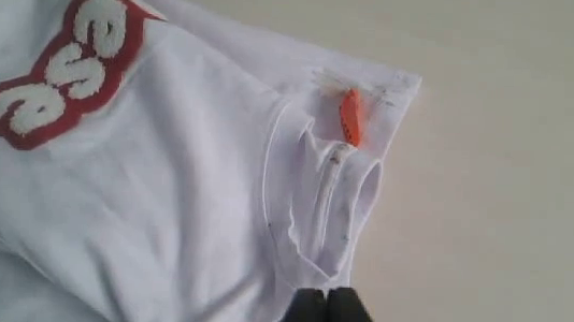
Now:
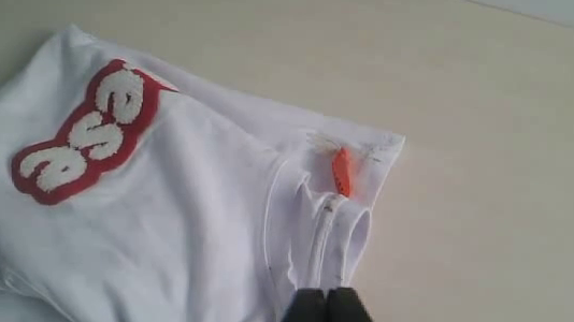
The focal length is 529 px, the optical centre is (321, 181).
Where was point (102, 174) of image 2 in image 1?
[83, 116]
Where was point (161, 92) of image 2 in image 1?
[147, 22]
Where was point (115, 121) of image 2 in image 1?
[96, 55]
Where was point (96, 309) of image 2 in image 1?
[77, 269]
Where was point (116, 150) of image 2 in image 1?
[98, 89]
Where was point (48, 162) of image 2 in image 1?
[23, 101]
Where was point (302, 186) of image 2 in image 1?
[306, 133]
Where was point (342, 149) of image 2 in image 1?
[351, 91]
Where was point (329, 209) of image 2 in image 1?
[335, 161]
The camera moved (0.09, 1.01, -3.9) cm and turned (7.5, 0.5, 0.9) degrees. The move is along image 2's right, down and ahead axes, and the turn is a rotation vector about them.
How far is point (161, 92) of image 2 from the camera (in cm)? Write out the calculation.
Same point in image 1: (147, 22)
Lens distortion: small
Without the rotation = (147, 22) rotated by (-7.5, -0.5, -0.9) degrees = (145, 97)
Parallax in x = 145 - 161 = -16 px
Pixels from centre = 145 - 321 = -176 px
Depth = (focal length · move right - pixels from centre · move ahead) / parallax = (529 · 0.09 - (-176) · (-3.9)) / (-16) = (47.61 - 686.4) / (-16) = -638.79 / (-16) = 39.9 cm
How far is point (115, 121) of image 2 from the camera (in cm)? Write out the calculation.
Same point in image 1: (96, 55)
Lens distortion: small
Without the rotation = (96, 55) rotated by (-7.5, -0.5, -0.9) degrees = (94, 130)
Parallax in x = 94 - 115 = -21 px
Pixels from centre = 94 - 321 = -227 px
Depth = (focal length · move right - pixels from centre · move ahead) / parallax = (529 · 0.09 - (-227) · (-3.9)) / (-21) = (47.61 - 885.3) / (-21) = -837.69 / (-21) = 39.9 cm
